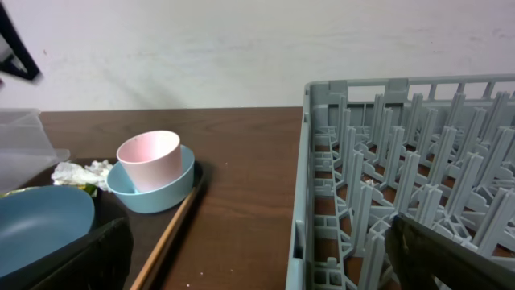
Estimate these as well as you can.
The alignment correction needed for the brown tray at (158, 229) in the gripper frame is 12.0 centimetres to the left and 15.7 centimetres down.
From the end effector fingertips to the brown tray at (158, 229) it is 26.4 centimetres.
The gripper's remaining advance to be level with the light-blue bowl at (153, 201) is 19.0 centimetres.
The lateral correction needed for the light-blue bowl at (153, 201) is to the left.
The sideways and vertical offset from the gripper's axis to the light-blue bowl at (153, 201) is 12.7 centimetres to the left and 12.7 centimetres down.
